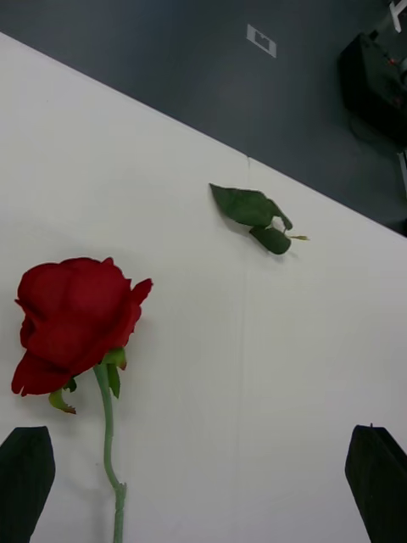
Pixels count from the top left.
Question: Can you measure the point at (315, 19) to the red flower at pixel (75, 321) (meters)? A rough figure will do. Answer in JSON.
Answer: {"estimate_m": 3.2}

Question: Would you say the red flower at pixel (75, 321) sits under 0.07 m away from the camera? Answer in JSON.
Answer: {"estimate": false}

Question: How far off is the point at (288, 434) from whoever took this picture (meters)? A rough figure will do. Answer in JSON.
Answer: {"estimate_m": 0.3}

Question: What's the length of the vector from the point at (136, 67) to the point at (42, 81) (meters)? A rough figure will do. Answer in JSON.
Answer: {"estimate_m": 1.3}

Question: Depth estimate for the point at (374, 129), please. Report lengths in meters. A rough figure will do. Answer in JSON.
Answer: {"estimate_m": 2.4}

